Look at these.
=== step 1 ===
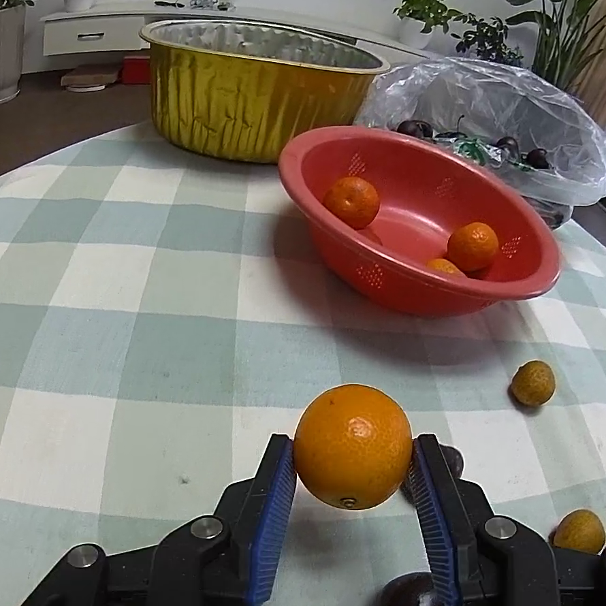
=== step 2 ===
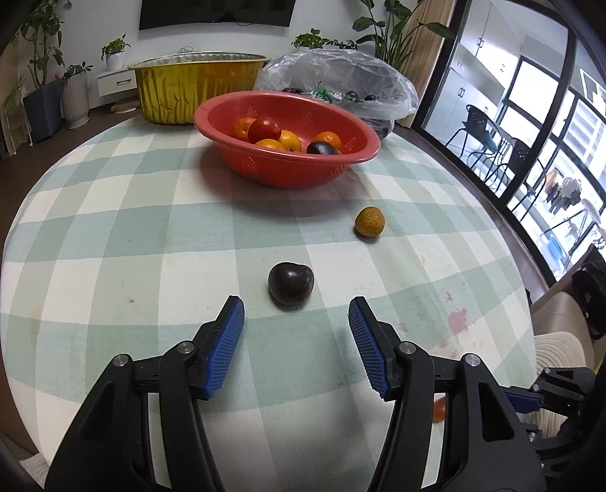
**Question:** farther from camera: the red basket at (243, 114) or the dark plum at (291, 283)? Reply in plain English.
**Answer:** The farther one is the red basket.

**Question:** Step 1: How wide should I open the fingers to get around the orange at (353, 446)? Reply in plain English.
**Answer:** About 3.4 centimeters across.

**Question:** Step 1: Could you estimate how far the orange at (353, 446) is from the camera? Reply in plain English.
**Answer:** The camera is 10.8 centimeters from the orange at (353, 446).

